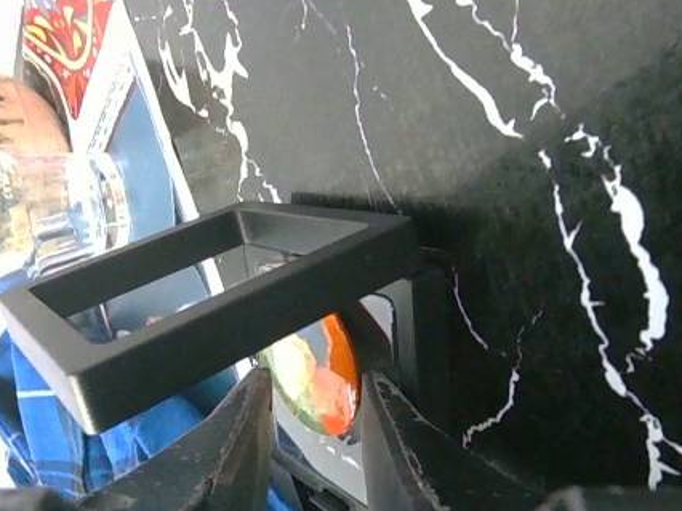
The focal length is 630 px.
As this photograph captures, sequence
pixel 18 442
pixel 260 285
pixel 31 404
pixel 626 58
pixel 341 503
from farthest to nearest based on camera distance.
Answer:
pixel 18 442 → pixel 31 404 → pixel 341 503 → pixel 260 285 → pixel 626 58

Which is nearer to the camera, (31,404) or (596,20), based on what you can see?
(596,20)

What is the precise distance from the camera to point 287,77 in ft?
0.526

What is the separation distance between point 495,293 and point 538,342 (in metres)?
0.012

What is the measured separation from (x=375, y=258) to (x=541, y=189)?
0.034 m

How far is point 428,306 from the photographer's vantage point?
0.416ft

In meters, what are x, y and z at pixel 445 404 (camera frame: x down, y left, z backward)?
(0.032, -0.022, -0.133)

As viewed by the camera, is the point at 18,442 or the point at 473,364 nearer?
the point at 473,364

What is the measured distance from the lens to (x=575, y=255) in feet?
0.340

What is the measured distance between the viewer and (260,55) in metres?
0.168

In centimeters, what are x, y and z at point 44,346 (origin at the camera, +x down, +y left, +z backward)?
(1.6, 5.2, -10.8)

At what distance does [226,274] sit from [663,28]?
0.486ft

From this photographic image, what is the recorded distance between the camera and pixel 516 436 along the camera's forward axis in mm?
121

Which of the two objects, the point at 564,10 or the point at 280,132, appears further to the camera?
the point at 280,132

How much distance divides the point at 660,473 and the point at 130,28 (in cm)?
22.2

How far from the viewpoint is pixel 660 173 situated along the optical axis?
0.091m

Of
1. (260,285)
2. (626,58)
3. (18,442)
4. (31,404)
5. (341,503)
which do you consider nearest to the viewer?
(626,58)

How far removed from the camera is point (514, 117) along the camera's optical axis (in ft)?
0.356

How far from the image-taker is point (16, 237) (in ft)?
0.846

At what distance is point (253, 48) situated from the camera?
17.0cm

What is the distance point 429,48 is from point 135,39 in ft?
0.497

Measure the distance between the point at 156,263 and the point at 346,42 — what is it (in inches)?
2.86

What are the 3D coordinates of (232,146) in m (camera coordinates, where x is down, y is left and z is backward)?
(-0.032, 0.033, -0.190)
